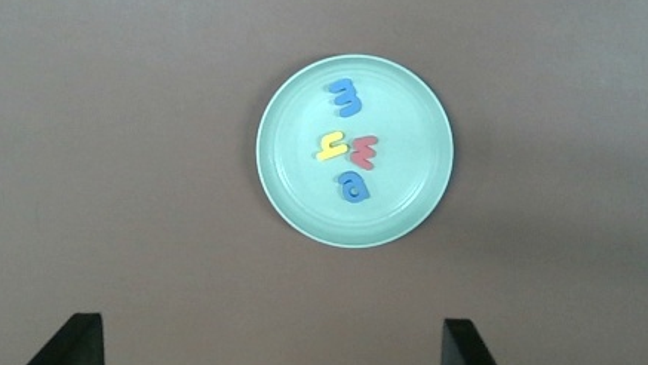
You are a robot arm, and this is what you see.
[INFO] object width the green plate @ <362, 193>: 8 in
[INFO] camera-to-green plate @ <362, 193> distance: 24 in
